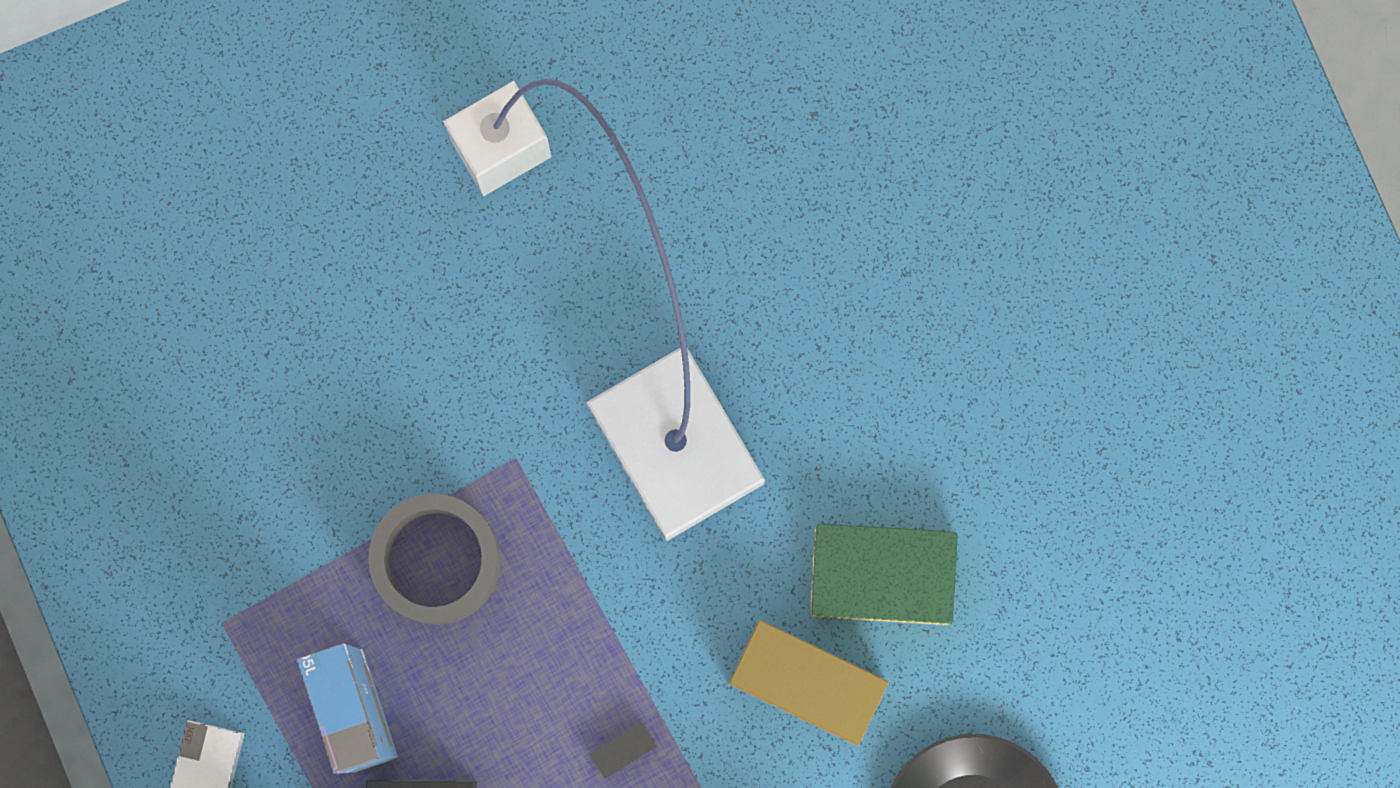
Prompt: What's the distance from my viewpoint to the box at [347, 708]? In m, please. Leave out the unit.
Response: 2.70

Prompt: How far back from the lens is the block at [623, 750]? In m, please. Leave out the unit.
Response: 2.85

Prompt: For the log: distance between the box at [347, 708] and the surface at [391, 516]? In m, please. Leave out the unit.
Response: 0.20

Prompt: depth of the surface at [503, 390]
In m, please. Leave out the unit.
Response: 2.90

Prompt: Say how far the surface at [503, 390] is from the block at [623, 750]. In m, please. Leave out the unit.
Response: 0.30

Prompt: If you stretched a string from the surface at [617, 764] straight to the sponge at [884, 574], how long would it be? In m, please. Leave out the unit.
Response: 0.26

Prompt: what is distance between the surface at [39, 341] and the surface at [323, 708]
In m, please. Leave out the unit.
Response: 0.42

